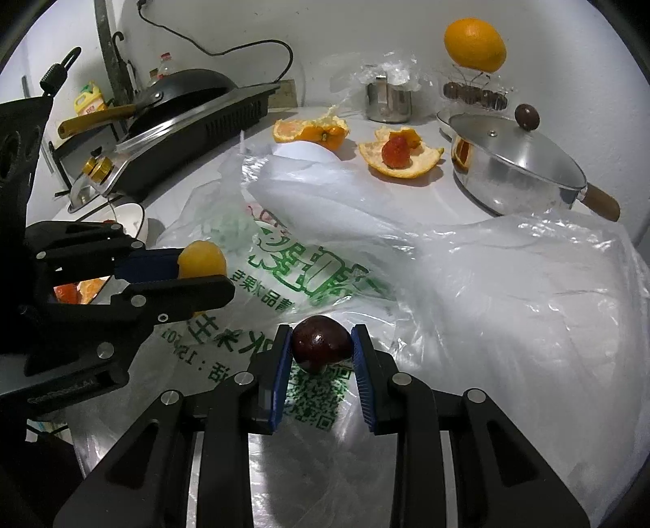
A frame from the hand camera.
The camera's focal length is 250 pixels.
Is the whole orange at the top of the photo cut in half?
No, it is whole.
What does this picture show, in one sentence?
A black gripper holds a shiny dark red fruit over a clear plastic bag with green printing, on a cluttered white kitchen counter with pans and orange peel.
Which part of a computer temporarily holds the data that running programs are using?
The RAM, or random-access memory, holds it temporarily.
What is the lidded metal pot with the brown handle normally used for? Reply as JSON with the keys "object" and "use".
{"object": "lidded metal pot", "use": "cooking or heating food and liquids"}
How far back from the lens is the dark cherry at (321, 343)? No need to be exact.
Somewhere near 10 centimeters.
